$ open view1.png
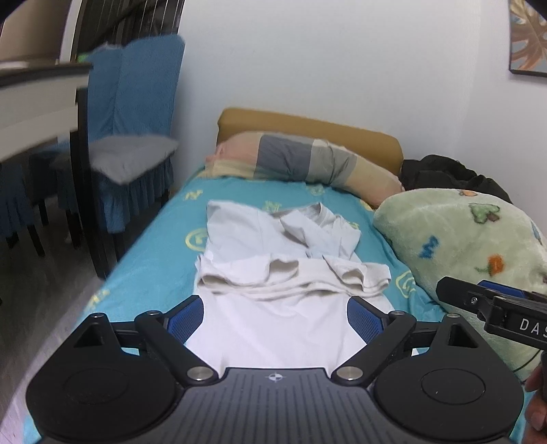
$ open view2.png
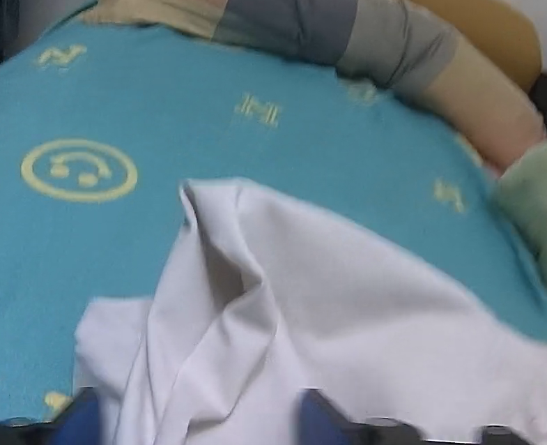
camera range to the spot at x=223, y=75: 53.1 centimeters.
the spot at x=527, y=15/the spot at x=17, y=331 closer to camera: The spot at x=17, y=331.
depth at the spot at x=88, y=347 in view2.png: 16.8 centimeters.
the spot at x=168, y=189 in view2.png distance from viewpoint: 33.6 centimeters.
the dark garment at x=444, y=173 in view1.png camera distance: 67.3 centimeters.
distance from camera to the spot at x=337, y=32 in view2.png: 64.1 centimeters.
